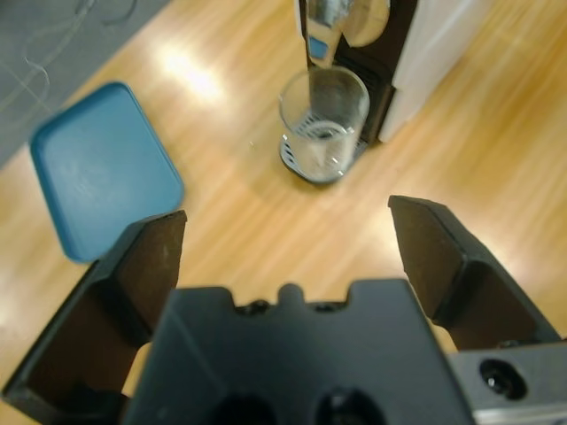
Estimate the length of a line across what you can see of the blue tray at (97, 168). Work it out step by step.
Real size ~ 17.0 cm
Edges: (47, 203), (158, 139)
Size in the image = sqrt((158 - 47)**2 + (203 - 139)**2) = 128 px
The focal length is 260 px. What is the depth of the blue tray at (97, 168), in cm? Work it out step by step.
Distance from the camera = focal length * real size / size in the image = 260 * 17.0 / 128 = 34.5 cm
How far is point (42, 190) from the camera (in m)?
0.346
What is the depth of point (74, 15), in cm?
152.4
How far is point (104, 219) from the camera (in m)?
0.336
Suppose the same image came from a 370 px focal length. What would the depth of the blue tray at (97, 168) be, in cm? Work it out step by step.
Distance from the camera = focal length * real size / size in the image = 370 * 17.0 / 128 = 49.1 cm
